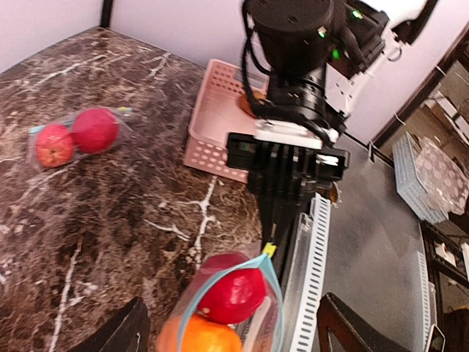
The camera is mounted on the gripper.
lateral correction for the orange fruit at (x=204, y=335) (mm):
23 to the left
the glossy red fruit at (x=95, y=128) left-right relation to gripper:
left
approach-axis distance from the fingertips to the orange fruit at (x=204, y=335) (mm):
51
